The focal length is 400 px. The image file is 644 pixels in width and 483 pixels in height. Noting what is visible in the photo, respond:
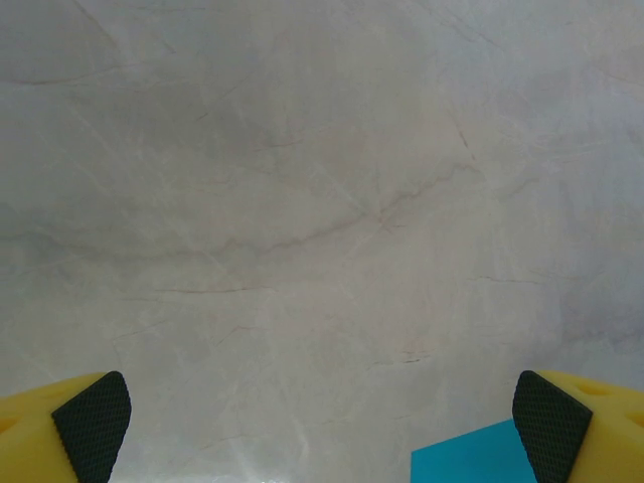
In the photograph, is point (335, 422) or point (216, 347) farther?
point (335, 422)

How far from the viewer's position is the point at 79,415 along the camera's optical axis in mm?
76

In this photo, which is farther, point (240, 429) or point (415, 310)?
point (415, 310)

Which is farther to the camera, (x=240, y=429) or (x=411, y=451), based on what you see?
(x=411, y=451)

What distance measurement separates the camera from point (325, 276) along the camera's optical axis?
0.543 feet

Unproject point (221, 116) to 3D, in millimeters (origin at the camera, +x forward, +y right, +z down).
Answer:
(141, -34, -45)

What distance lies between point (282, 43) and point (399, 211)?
0.287ft

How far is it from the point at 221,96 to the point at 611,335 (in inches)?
12.56

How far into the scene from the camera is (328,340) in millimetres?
168

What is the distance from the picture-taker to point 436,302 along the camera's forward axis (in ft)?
0.651

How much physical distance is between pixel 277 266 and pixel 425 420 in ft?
0.378

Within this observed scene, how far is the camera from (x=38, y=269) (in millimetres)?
116

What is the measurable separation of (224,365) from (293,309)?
1.32 inches

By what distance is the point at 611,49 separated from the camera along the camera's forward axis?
27.4 cm

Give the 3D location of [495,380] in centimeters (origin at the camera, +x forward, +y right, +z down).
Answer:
(22.5, 10.3, 7.9)

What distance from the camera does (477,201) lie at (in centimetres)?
21.1

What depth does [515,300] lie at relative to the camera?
231 millimetres

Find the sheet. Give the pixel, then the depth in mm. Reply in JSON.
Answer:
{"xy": [465, 459], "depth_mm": 215}
